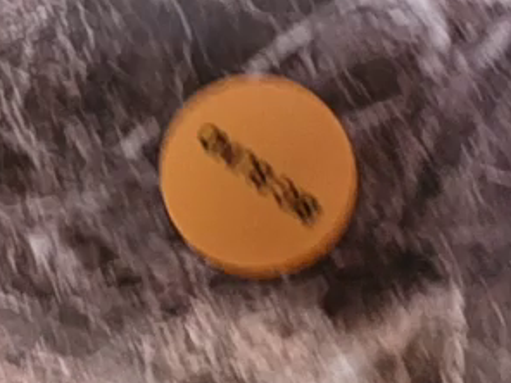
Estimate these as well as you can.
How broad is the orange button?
About 49mm.
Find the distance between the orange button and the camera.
About 148mm.
